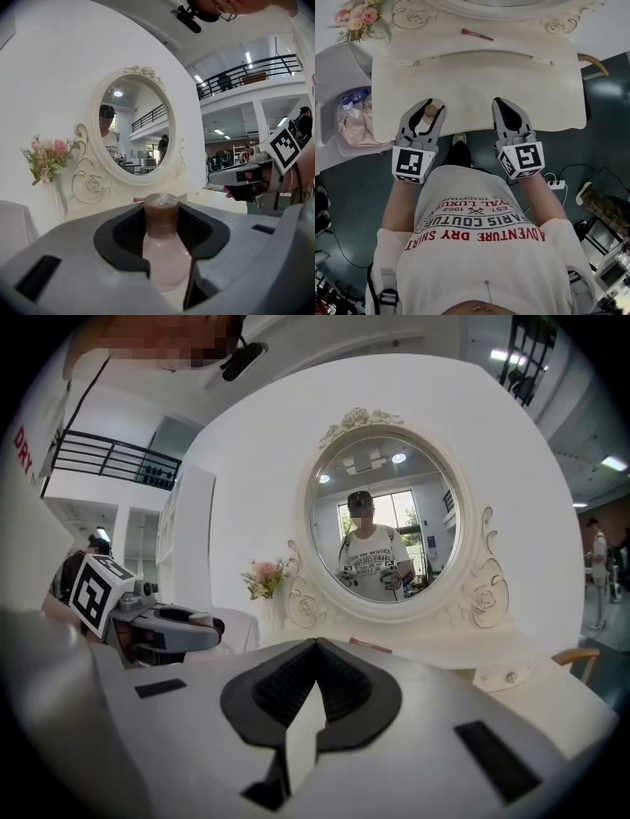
Where along the depth axis is the spot at pixel (x=306, y=472), counting from the camera? Report lengths in inches. No need to be exact. Return JSON.
=> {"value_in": 19}
Find the real distance, not the image one, between the spot at pixel (x=354, y=490) and the spot at pixel (x=390, y=615). Report lengths in inches. No need to be exact. Return JSON.
=> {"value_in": 16}
Note to self: check how much farther the spot at pixel (x=216, y=542) is from the camera than the spot at pixel (x=390, y=615). Report lengths in inches. No need to be exact. Return JSON.
=> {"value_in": 19}
Is the spot at pixel (x=194, y=456) in front of the spot at pixel (x=354, y=490), as seen from the camera? Return JSON.
=> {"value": false}
How far from the camera would you say the spot at pixel (x=440, y=567) is? Report lengths in inches. No need to be exact. Return JSON.
=> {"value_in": 13}
What distance separates the spot at pixel (x=370, y=600) from the camera? Report lengths in inches. No need to be exact. Return JSON.
=> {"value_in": 16}
